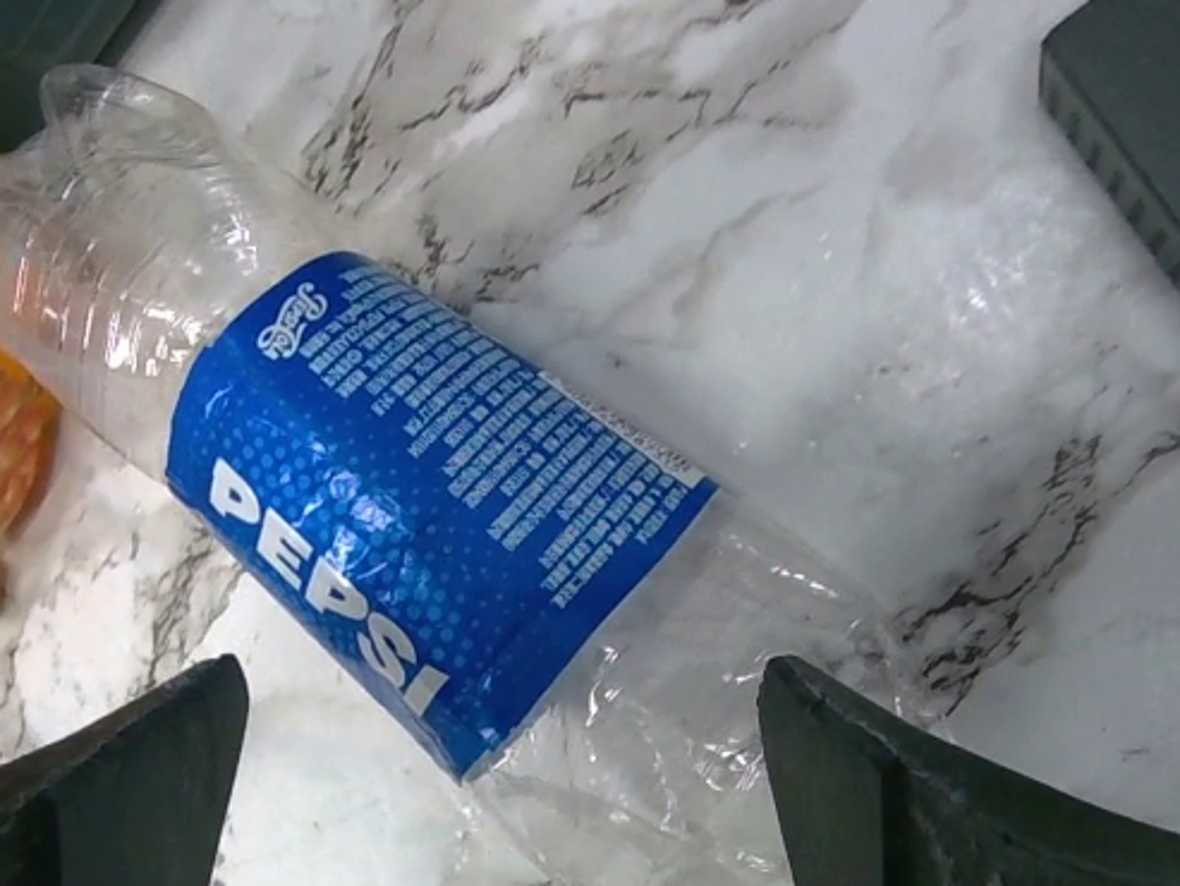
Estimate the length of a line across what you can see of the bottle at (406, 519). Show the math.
Physical span ≈ 5.5 cm
Edge pixels: (321, 637), (522, 360)
Span in pixels = √((522 - 321)² + (637 - 360)²) = 342 px
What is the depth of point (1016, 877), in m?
0.071
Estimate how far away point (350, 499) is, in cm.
14.1
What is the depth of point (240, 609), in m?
0.226
